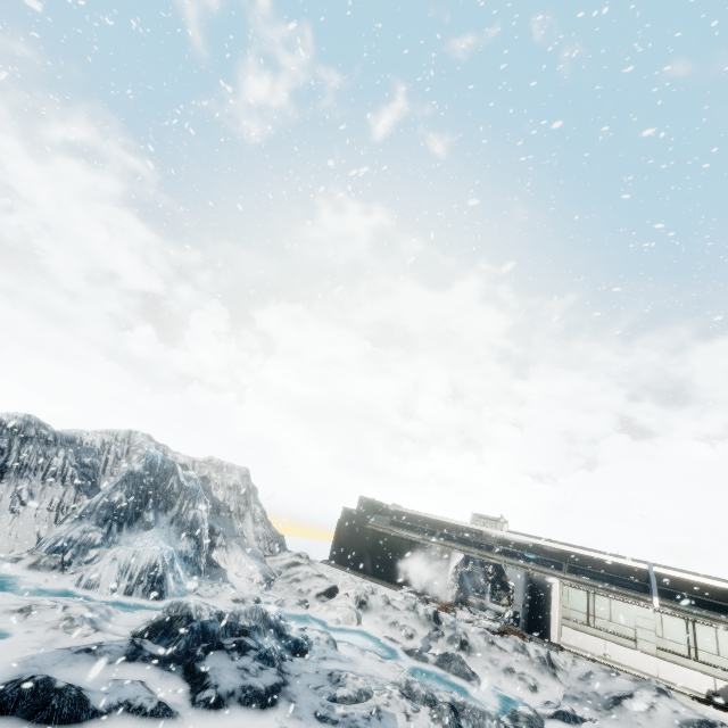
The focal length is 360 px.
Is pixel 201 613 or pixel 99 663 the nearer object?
pixel 99 663

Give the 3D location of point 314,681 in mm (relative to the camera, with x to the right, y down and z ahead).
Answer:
(-1380, 8864, 10148)

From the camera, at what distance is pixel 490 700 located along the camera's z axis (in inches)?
485

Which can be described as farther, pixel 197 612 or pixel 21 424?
pixel 21 424

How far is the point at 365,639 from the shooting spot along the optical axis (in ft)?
51.4

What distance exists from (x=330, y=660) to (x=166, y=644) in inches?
206

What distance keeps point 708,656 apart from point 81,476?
29856 millimetres

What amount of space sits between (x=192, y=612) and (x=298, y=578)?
9.90 meters

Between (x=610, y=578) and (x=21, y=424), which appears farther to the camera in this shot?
(x=610, y=578)

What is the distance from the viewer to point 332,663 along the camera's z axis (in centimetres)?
1183

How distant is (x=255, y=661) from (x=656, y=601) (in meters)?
17.8

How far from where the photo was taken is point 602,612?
672 inches

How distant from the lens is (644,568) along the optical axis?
1925 cm

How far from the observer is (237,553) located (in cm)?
2028

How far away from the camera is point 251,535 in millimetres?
23234

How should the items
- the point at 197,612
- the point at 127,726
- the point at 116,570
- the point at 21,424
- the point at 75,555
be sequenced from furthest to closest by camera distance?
the point at 21,424
the point at 75,555
the point at 116,570
the point at 197,612
the point at 127,726

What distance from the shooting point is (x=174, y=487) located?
20.7m

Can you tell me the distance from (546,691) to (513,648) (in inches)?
75.4

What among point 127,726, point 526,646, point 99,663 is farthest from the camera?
point 526,646

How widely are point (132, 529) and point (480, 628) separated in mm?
17536

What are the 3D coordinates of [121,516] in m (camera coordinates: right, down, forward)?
(-11.38, 7.17, 17.06)

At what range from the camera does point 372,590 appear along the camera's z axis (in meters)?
19.6

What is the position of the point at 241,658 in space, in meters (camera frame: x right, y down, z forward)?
(-3.27, 7.86, 9.73)
